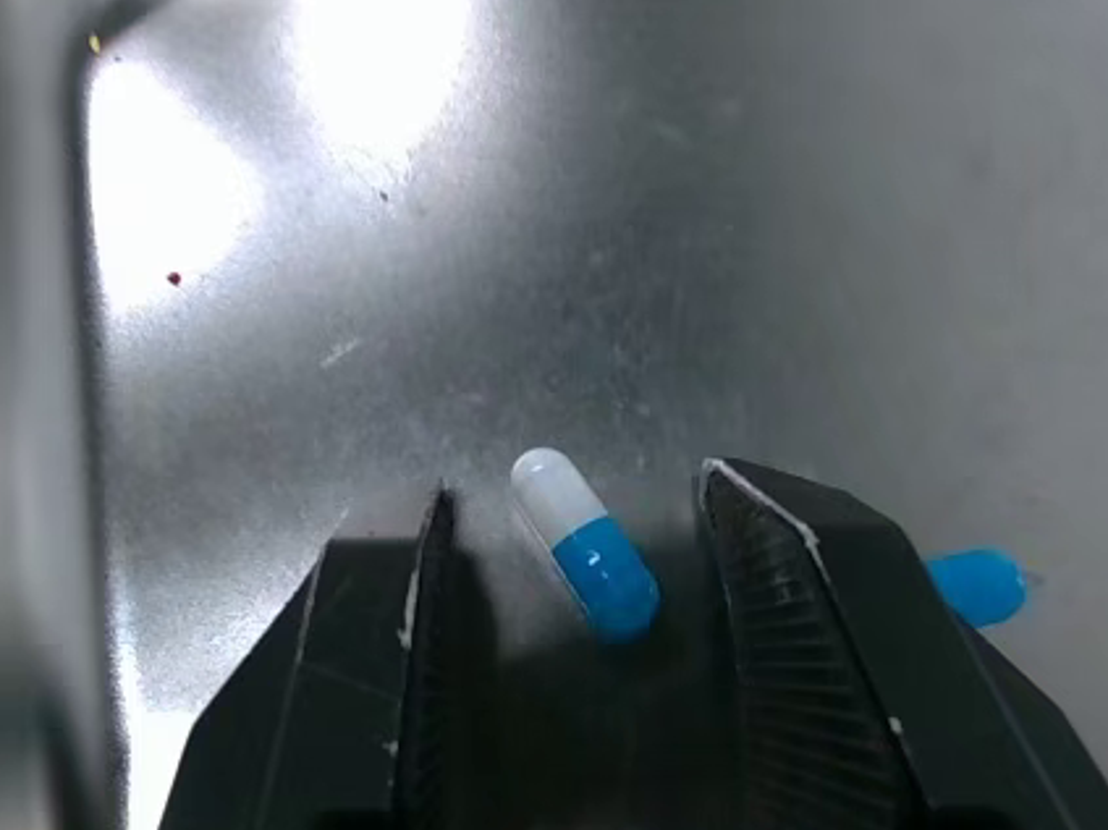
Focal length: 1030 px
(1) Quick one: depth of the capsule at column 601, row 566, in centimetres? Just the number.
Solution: 10.1
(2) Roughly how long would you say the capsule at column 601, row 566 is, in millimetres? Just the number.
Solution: 22
